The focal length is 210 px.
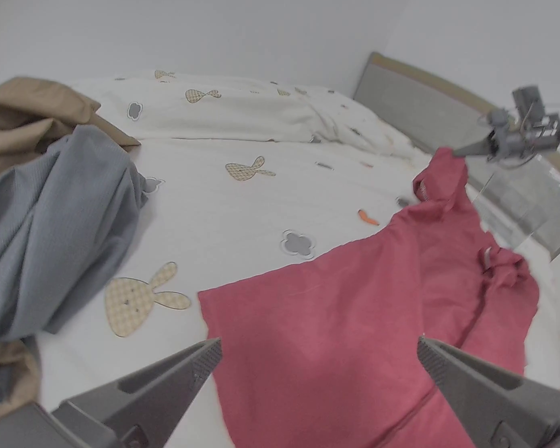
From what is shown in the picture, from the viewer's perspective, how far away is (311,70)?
3.130 feet

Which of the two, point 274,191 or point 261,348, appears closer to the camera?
point 261,348

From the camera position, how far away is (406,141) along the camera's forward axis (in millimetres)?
657

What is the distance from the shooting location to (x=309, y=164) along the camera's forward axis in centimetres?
43.6

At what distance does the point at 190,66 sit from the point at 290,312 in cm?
92.7

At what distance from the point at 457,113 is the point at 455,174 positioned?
0.85m

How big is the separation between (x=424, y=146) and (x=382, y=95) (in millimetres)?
426

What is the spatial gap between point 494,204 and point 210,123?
2.716ft

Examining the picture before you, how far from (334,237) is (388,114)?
120.3 centimetres

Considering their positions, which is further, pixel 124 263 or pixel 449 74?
pixel 449 74

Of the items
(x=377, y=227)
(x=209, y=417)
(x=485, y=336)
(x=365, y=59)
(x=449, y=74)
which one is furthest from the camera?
(x=365, y=59)

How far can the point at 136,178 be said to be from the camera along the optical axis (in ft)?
0.75

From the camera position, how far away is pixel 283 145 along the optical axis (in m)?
0.48

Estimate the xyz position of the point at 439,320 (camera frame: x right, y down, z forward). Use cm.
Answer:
(19.0, 11.6, 18.9)

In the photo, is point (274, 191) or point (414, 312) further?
point (274, 191)

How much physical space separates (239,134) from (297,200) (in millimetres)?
251

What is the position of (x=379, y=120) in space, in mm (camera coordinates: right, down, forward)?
(399, -439, 758)

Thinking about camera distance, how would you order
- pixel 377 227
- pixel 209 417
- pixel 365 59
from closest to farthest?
pixel 209 417 < pixel 377 227 < pixel 365 59

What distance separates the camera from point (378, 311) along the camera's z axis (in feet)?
0.62

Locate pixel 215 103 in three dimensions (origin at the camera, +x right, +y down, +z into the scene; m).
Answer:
(-0.155, -0.275, 0.446)

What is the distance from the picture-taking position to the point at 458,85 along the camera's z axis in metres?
0.74

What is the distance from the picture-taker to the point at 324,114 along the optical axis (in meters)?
0.54

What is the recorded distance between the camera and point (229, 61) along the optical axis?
0.74 m
